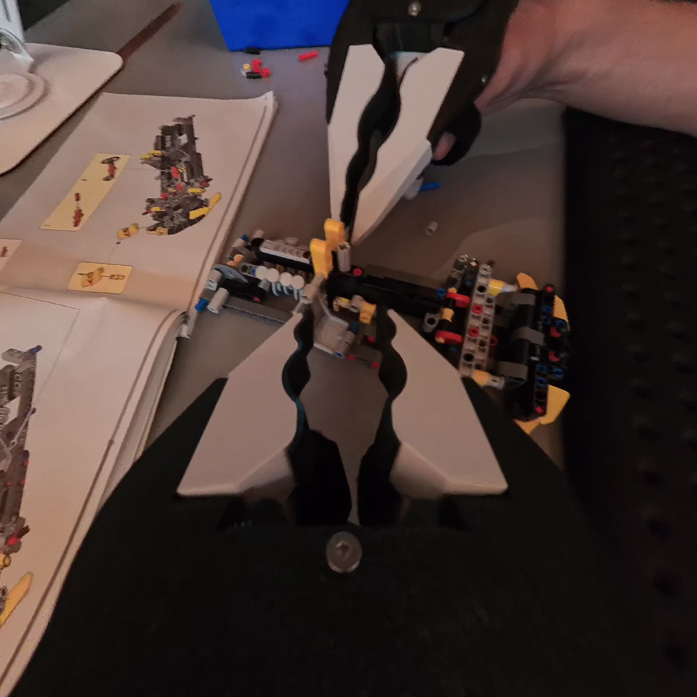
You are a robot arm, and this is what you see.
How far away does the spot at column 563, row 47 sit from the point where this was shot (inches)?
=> Around 7.4 in
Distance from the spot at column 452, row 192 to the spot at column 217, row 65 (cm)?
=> Around 32.4 cm
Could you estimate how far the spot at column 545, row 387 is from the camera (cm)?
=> Around 15.6 cm
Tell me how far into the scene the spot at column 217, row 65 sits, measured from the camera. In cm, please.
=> Around 34.0 cm
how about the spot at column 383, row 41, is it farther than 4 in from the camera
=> Yep
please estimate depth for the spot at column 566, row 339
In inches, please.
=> Around 6.6 in
